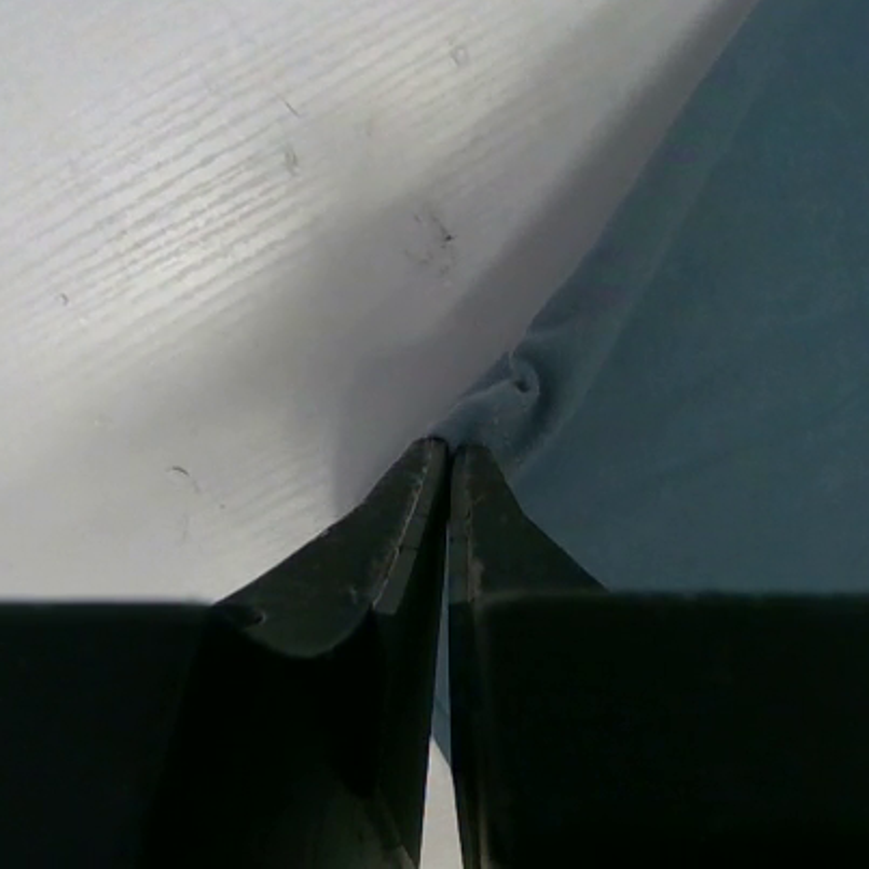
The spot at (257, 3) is 0.00 metres above the work surface.
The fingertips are 0.08 metres off the work surface.
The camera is 0.23 metres above the work surface.
